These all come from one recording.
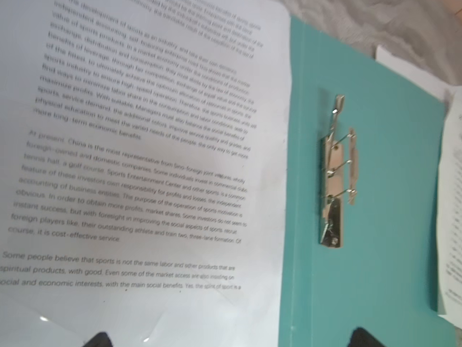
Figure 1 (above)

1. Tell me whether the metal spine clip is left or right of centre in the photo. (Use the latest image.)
right
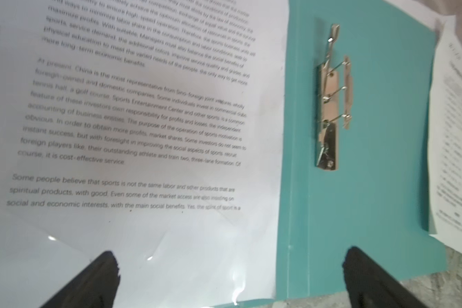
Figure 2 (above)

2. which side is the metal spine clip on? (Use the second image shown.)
right
